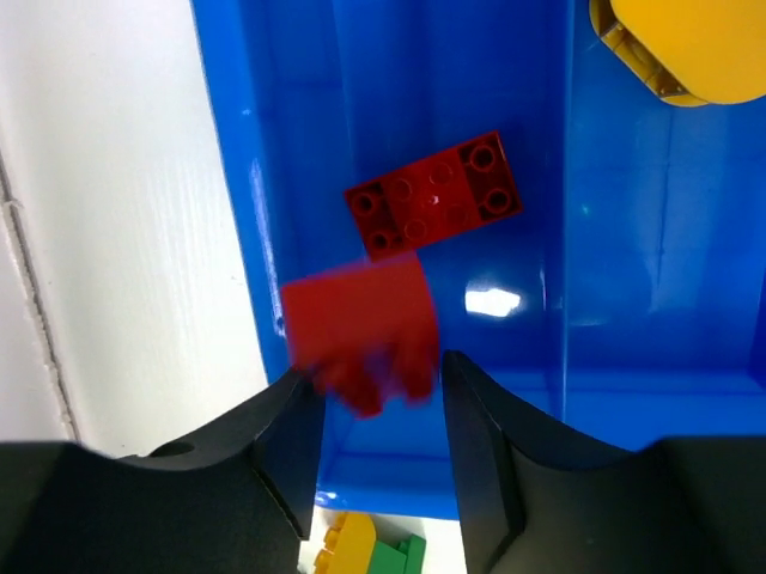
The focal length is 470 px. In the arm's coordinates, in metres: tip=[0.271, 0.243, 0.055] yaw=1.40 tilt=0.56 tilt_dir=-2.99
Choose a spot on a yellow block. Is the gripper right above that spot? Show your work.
Yellow block: at (350, 538)
Going straight down, the gripper lands at: (382, 361)
Offset right in the image ≈ -0.029 m
Offset up in the image ≈ -0.135 m
Image right, in the arm's axes = (cos(yaw), sin(yaw)) = (cos(1.40), sin(1.40)) = (0.170, 0.985)
Image up, in the arm's axes = (-sin(yaw), cos(yaw)) = (-0.985, 0.170)
Move = offset right × image right + offset up × image up = -0.029 × (0.170, 0.985) + (-0.135) × (-0.985, 0.170) = (0.128, -0.052) m
Goal = tip + move = (0.271, 0.243) + (0.128, -0.052) = (0.399, 0.191) m
Distance to move = √(0.128² + (-0.052)²) = 0.138 m
Lined up (within 0.02 m)? 0.138 ≥ 0.02, so no
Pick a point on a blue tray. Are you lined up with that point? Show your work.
Blue tray: at (631, 260)
Going straight down, the gripper lands at: (382, 361)
Offset right in the image ≈ 0.089 m
Offset up in the image ≈ 0.020 m
Image right, in the arm's axes = (cos(yaw), sin(yaw)) = (cos(1.40), sin(1.40)) = (0.170, 0.985)
Image up, in the arm's axes = (-sin(yaw), cos(yaw)) = (-0.985, 0.170)
Move = offset right × image right + offset up × image up = 0.089 × (0.170, 0.985) + 0.020 × (-0.985, 0.170) = (-0.005, 0.091) m
Goal = tip + move = (0.271, 0.243) + (-0.005, 0.091) = (0.266, 0.334) m
Distance to move = √((-0.005)² + 0.091²) = 0.091 m
Lined up (within 0.02 m)? 0.091 ≥ 0.02, so no
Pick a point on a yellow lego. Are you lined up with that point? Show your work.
Yellow lego: at (695, 50)
Going straight down, the gripper lands at: (382, 361)
Offset right in the image ≈ 0.087 m
Offset up in the image ≈ 0.092 m
Image right, in the arm's axes = (cos(yaw), sin(yaw)) = (cos(1.40), sin(1.40)) = (0.170, 0.985)
Image up, in the arm's axes = (-sin(yaw), cos(yaw)) = (-0.985, 0.170)
Move = offset right × image right + offset up × image up = 0.087 × (0.170, 0.985) + 0.092 × (-0.985, 0.170) = (-0.076, 0.101) m
Goal = tip + move = (0.271, 0.243) + (-0.076, 0.101) = (0.195, 0.344) m
Distance to move = √((-0.076)² + 0.101²) = 0.126 m
Lined up (within 0.02 m)? 0.126 ≥ 0.02, so no
